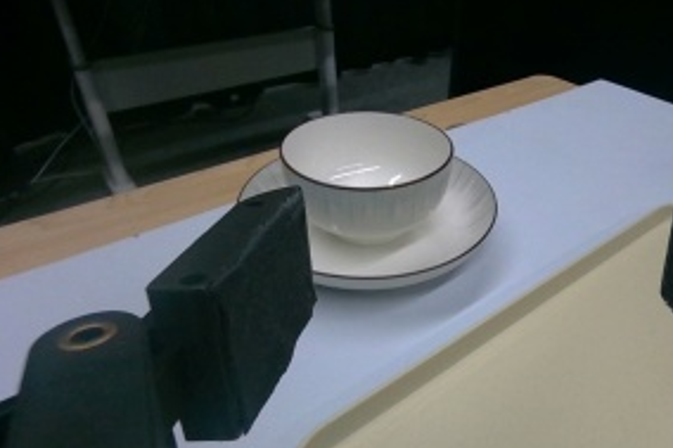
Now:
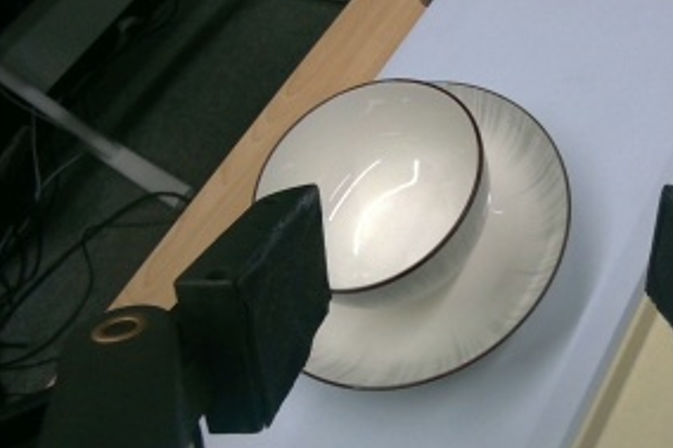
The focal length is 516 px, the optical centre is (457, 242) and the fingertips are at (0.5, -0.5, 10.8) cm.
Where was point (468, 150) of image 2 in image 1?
[439, 154]
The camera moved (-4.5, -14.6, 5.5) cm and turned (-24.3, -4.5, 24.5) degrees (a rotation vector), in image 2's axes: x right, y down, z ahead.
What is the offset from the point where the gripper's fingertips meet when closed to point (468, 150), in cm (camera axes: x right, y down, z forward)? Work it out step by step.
In image 1: (439, 154)
Lens distortion: small
Corrected for the turn = (439, 154) rotated by (24.3, 4.5, -24.5) degrees = (386, -87)
Disparity in y = -87 − 150 = -237 px
Pixels from centre = -87 − 242 = -329 px
Depth = (focal length × move down − pixels from centre × move ahead) / disparity = (516 × (-14.6) − (-329) × 5.5) / (-237) = (-7533.6 − (-1809.5)) / (-237) = -5724.1 / (-237) = 24.2 cm
Right of the camera = (x − centre x) × depth / focal length = (468 − 457) × 24.2 / 516 = 0.5 cm
Down from the camera = (y − centre y) × depth / focal length = (150 − 242) × 24.2 / 516 = -4.3 cm
From the fingertips = (right, down, depth) − fingertips = (0.5, -4.3, 24.2) − (0.5, -0.5, 10.8) = (0.0, -3.8, 13.4) cm
Between the fingers? no
